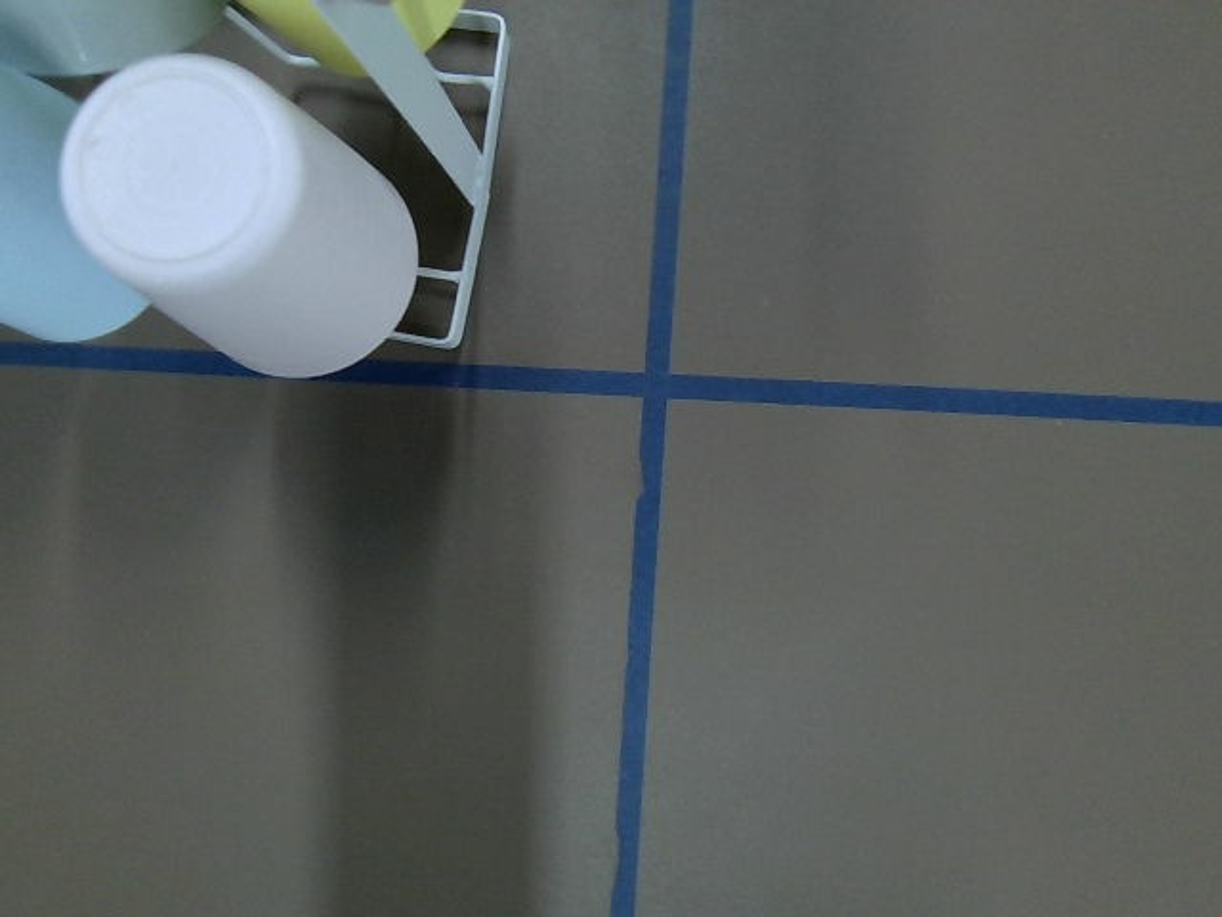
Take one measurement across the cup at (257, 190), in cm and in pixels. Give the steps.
Real size ≈ 5.8 cm
Edge pixels: (167, 311), (311, 119)
Apparent size = √((311 - 167)² + (311 - 119)²) = 240 px
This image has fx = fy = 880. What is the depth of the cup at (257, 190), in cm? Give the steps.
Depth = focal length × real size / apparent size = 880 × 5.8 / 240 = 21.3 cm
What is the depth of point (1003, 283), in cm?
34.8
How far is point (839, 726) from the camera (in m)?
0.350
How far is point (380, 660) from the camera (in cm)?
35.8
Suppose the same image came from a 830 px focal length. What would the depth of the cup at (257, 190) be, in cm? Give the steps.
Depth = focal length × real size / apparent size = 830 × 5.8 / 240 = 20.1 cm
